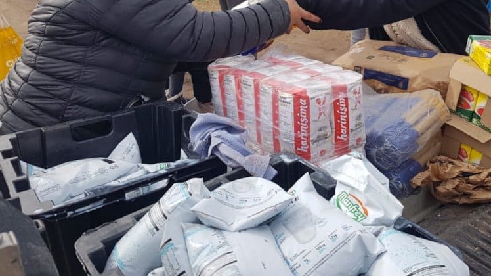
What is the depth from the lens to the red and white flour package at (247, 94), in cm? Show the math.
Opposite edges: (245, 64), (244, 126)
Real span across the line of sight ≈ 24.8 cm
Apparent span = √((245 - 244)² + (126 - 64)²) = 62 px
Focal length ≈ 500 px
Depth = focal length · real span / apparent span = 500 · 24.8 / 62 = 200.0 cm
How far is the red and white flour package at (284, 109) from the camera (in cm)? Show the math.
Opposite edges: (283, 72), (285, 152)
Real span across the line of sight ≈ 29.3 cm
Apparent span = √((285 - 283)² + (152 - 72)²) = 80 px
Depth = focal length · real span / apparent span = 500 · 29.3 / 80 = 183.1 cm
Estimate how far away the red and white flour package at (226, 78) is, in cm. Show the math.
Opposite edges: (241, 55), (222, 116)
Real span across the line of sight ≈ 26.5 cm
Apparent span = √((241 - 222)² + (116 - 55)²) = 64 px
Depth = focal length · real span / apparent span = 500 · 26.5 / 64 = 207.0 cm
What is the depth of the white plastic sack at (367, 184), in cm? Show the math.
Opposite edges: (328, 160), (392, 225)
Real span across the line of sight ≈ 25.5 cm
Apparent span = √((392 - 328)² + (225 - 160)²) = 91 px
Depth = focal length · real span / apparent span = 500 · 25.5 / 91 = 140.1 cm
